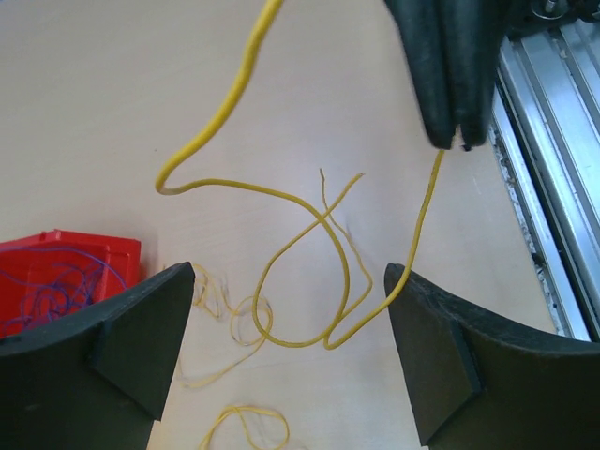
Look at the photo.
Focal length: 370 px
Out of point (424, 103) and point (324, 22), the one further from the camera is point (324, 22).
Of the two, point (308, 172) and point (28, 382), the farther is point (308, 172).
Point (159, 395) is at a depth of 0.12 m.
